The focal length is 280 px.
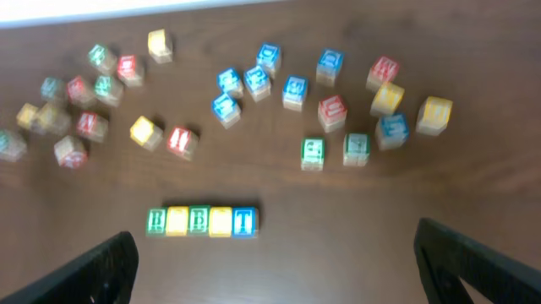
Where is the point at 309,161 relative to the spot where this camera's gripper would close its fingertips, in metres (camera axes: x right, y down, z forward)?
(0.057, -0.020, 0.276)

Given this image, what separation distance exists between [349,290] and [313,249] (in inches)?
2.51

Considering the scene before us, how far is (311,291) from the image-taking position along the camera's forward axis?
34.4 centimetres

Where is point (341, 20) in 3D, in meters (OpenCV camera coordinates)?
(0.122, -0.217, 0.454)

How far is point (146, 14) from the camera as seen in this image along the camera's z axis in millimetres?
529

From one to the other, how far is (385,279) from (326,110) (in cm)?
22.9

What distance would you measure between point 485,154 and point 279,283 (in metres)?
0.32

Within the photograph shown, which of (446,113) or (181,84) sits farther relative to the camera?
(181,84)

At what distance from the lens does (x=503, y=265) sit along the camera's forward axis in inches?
2.43

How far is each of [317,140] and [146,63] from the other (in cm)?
34.3

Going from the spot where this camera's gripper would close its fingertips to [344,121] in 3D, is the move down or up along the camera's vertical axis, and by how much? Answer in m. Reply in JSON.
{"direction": "up", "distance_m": 0.078}

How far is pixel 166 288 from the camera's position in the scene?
374 mm

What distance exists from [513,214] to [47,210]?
665mm

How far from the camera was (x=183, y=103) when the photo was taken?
0.46 m

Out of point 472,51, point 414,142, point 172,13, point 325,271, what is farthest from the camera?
point 172,13

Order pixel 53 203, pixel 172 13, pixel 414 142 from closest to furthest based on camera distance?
pixel 414 142 → pixel 53 203 → pixel 172 13

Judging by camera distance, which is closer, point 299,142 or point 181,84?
point 299,142

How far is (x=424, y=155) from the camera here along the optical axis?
37.1 cm

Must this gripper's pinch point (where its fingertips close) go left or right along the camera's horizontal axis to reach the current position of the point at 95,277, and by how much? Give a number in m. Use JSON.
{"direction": "left", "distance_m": 0.047}

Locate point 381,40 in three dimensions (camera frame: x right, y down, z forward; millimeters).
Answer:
(180, -174, 432)

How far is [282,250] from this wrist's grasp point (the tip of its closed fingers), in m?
0.29

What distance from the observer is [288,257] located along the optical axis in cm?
36.1

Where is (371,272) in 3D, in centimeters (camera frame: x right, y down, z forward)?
(12.9, 15.2, 34.0)

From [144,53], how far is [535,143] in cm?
61.7

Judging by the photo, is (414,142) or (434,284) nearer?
(434,284)

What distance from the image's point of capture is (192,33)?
0.50m

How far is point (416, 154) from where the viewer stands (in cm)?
37.3
